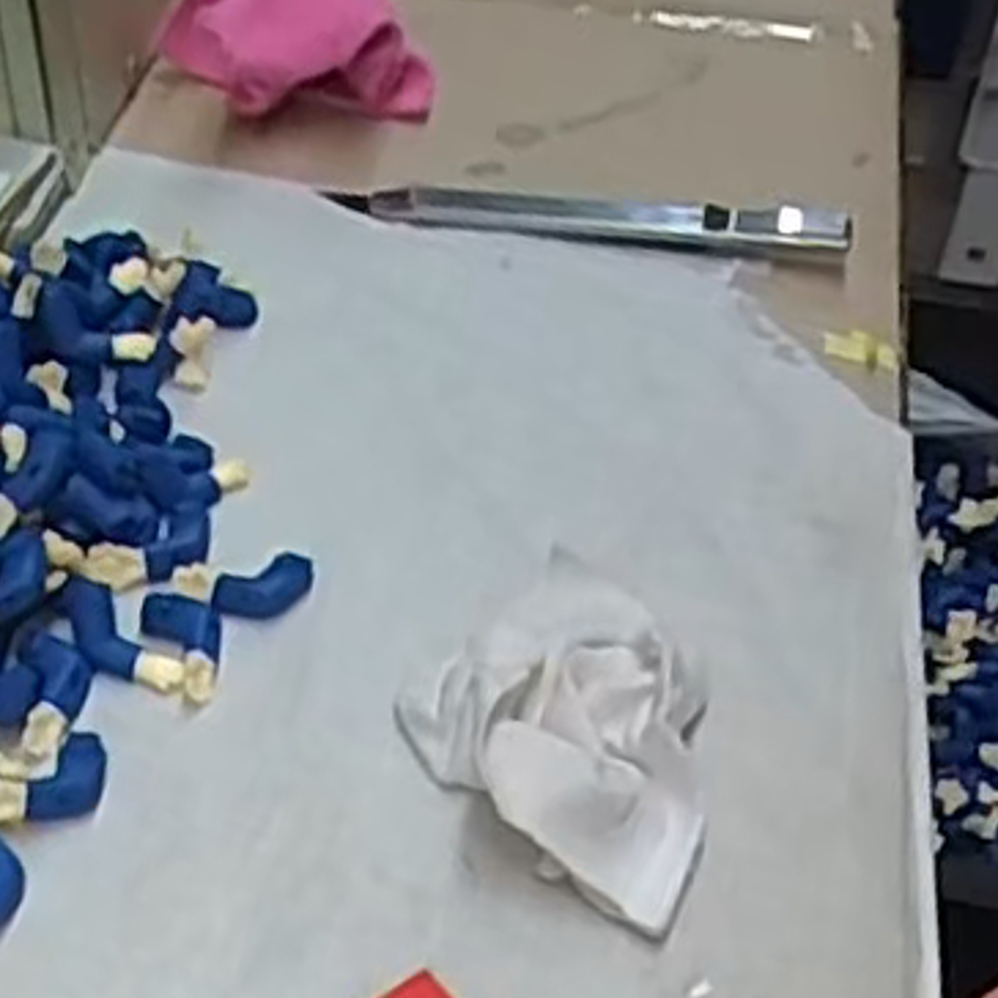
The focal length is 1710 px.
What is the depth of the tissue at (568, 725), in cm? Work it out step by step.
Opposite edges: (406, 686), (675, 915)
Real size ≈ 6.7 cm
Apparent size = √((675 - 406)² + (915 - 686)²) = 353 px
Distance from the camera = focal length × real size / apparent size = 1710 × 6.7 / 353 = 32.5 cm
